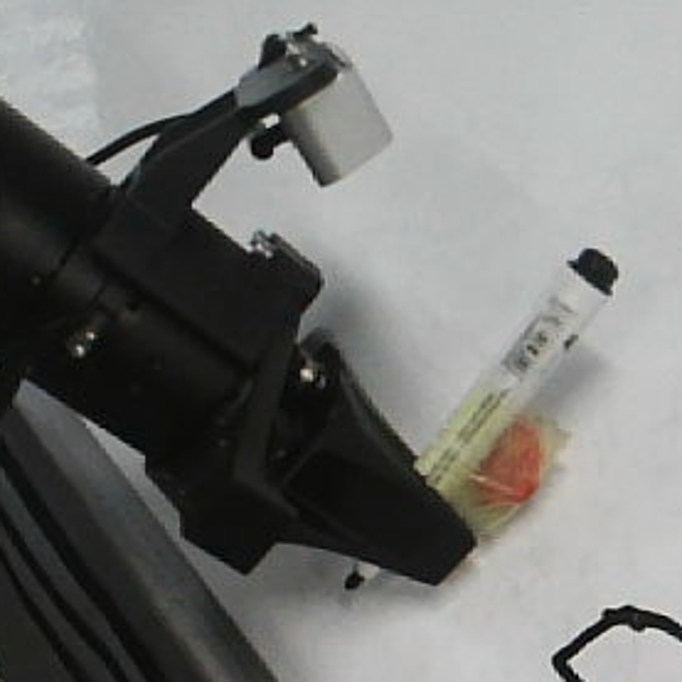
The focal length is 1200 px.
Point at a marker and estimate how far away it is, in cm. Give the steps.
Pixel: (582, 289)
Opposite edges: (433, 486), (604, 257)
Size in pixels = √((604 - 433)² + (486 - 257)²) = 286 px
Physical size ≈ 8.6 cm
Depth = focal length · physical size / size in pixels = 1200 · 8.6 / 286 = 36.1 cm
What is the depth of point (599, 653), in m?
0.348
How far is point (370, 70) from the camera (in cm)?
45.8
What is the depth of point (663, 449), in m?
0.357
